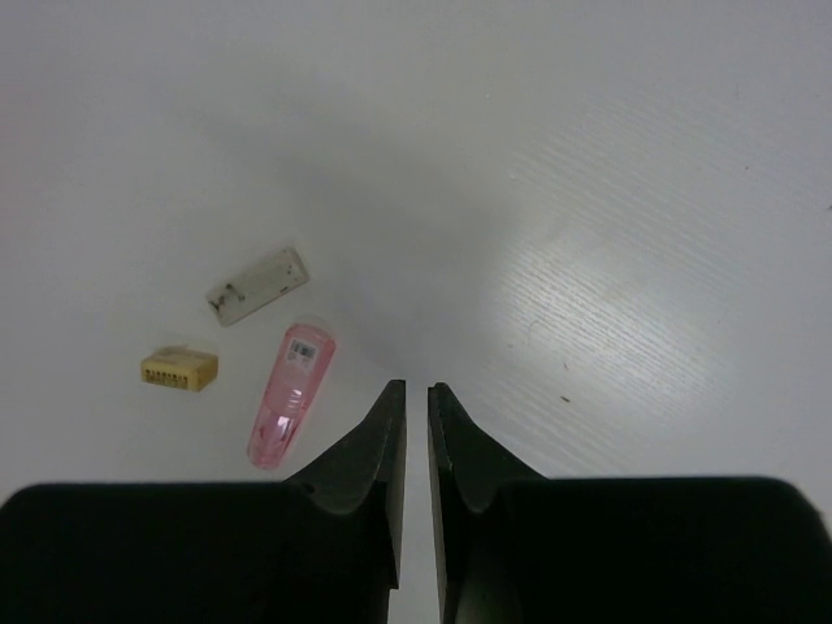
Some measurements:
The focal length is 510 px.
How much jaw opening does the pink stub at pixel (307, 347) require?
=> 1.0in
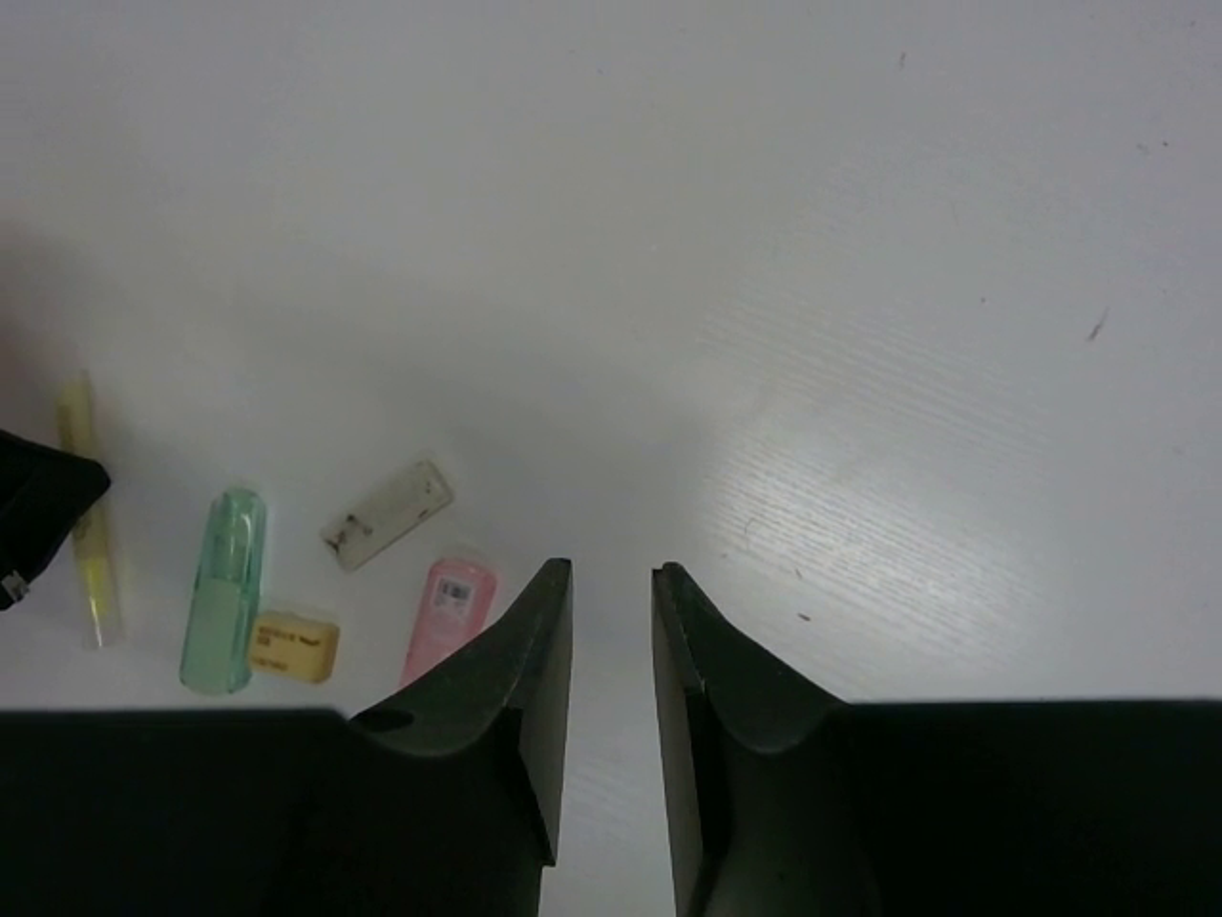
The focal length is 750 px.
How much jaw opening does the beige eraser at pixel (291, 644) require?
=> 0.9in
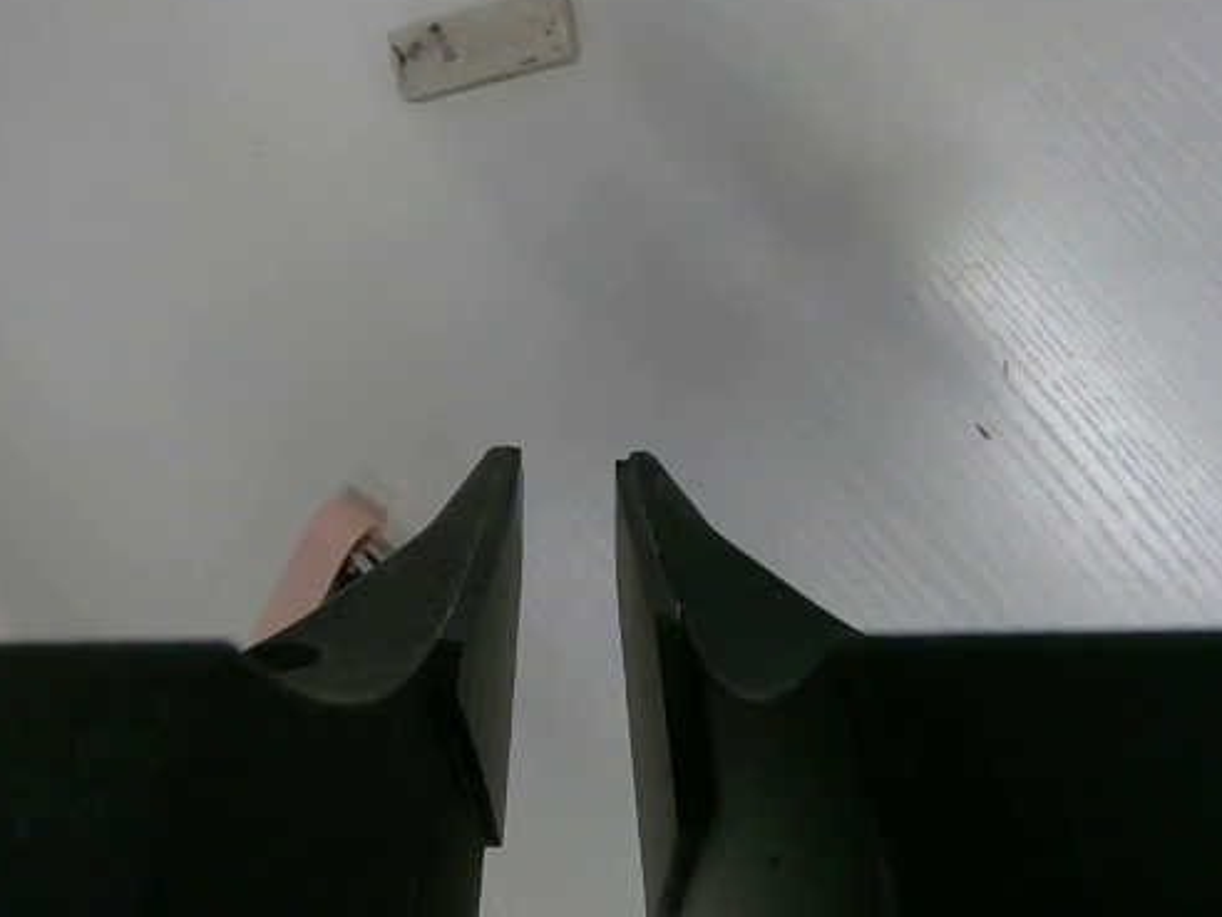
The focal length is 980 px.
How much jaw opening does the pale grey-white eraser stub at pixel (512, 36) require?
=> 0.8in
